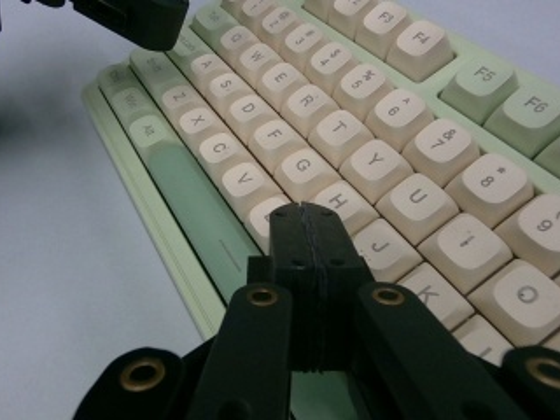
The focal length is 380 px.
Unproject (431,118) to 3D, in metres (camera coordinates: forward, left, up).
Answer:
(0.128, -0.050, 0.031)

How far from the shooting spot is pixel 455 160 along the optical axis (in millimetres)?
117

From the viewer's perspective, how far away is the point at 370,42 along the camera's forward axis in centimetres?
15.5

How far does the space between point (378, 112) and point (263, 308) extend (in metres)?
0.09

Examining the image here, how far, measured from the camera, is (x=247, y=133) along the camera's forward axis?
0.15 metres

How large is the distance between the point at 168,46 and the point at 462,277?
5.26 inches

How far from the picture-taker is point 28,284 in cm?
16.2

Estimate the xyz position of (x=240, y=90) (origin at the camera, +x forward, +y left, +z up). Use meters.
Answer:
(0.157, 0.016, 0.050)

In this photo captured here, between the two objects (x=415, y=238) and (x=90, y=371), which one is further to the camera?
(x=90, y=371)

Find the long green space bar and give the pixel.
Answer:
(195, 198)

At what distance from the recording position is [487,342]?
94 millimetres

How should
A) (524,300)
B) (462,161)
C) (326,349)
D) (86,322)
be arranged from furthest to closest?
(86,322) → (462,161) → (524,300) → (326,349)

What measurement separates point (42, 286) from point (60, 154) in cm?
7.7

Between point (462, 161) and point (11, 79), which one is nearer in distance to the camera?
point (462, 161)

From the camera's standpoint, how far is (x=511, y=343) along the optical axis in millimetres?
97

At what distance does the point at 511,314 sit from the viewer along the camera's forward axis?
0.10m

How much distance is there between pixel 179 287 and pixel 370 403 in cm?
7.9

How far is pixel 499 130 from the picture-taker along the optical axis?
12.3 cm
